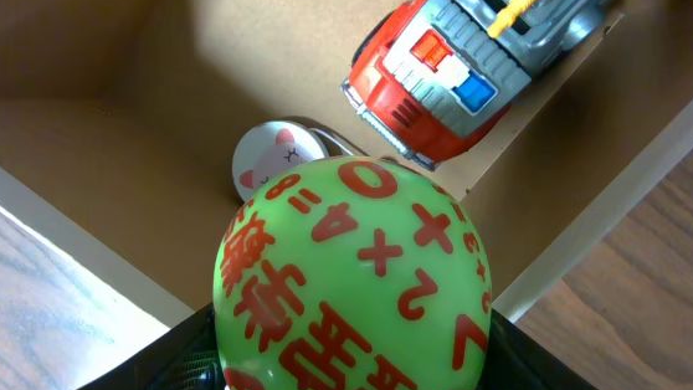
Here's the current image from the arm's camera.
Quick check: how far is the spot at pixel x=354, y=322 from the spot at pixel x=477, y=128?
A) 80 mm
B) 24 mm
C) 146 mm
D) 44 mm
A
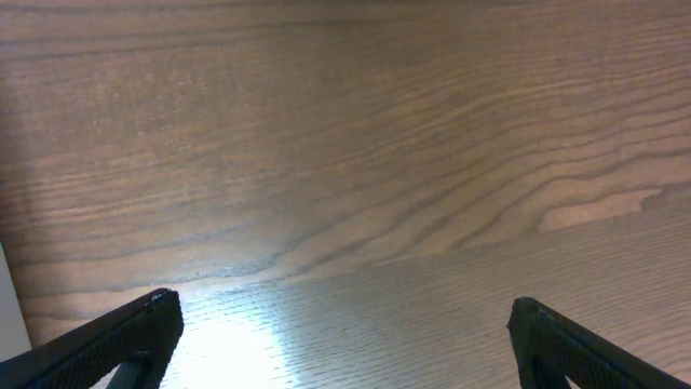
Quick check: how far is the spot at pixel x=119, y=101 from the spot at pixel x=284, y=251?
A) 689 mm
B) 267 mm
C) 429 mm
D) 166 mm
D
